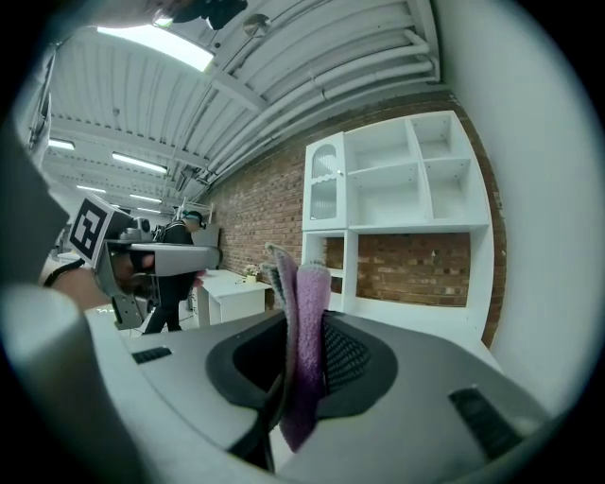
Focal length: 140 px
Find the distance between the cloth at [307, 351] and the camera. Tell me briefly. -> I'd say 8.2cm.
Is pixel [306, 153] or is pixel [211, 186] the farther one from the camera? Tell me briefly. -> That would be pixel [211, 186].
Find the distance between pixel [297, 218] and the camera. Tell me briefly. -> 137.7cm.
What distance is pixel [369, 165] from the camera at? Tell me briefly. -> Estimated at 89.3cm.
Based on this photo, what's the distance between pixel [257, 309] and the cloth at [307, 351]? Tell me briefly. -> Just about 138.6cm.
